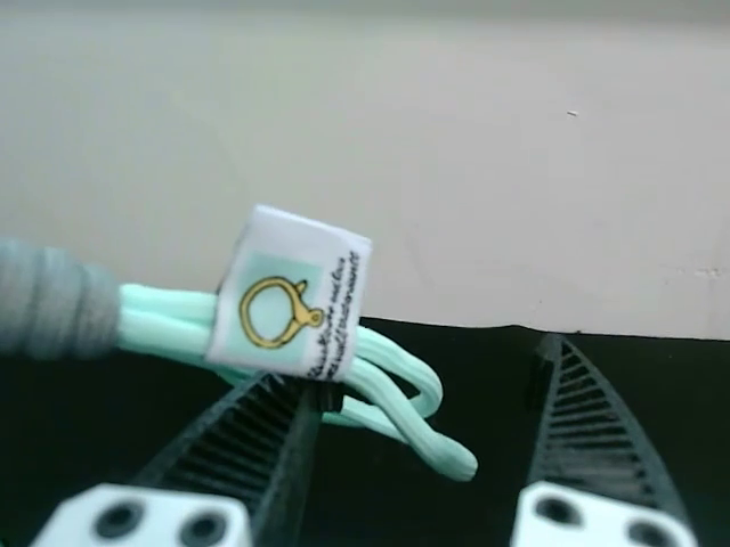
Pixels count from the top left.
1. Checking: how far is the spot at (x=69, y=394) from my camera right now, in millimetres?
329 millimetres
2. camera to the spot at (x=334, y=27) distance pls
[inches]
11.4 inches
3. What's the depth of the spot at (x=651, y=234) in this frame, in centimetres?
33.7 centimetres
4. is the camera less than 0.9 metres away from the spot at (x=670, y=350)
yes
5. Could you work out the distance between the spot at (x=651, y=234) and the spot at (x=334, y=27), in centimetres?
23.7 centimetres
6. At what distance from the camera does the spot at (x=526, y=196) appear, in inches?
13.0 inches
